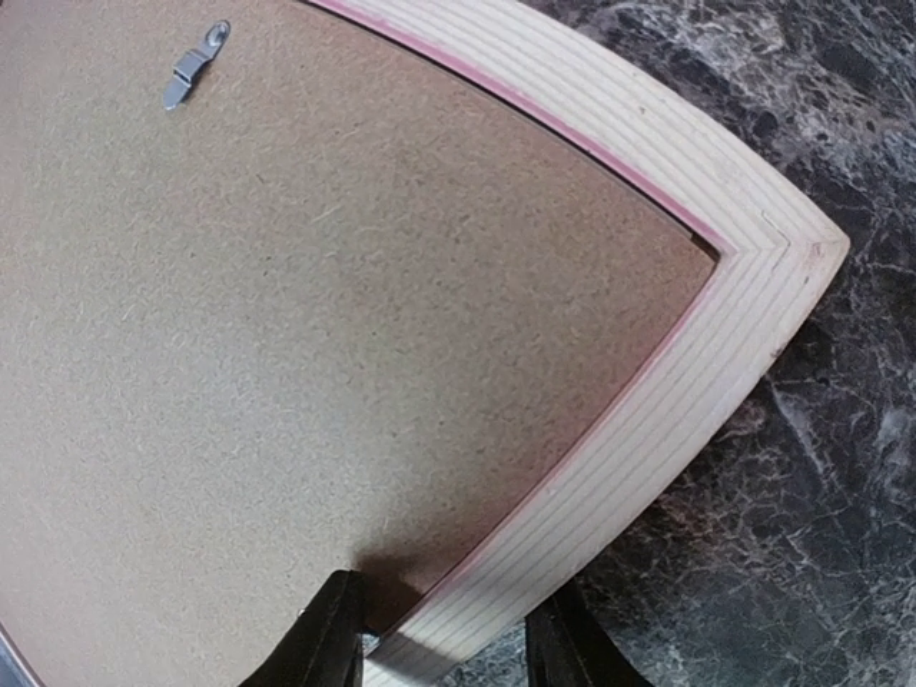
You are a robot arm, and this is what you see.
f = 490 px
The lateral correction needed for the small metal clip is to the left.
In the pointing direction, the distance still to close between the jaws and the small metal clip is 2 inches.
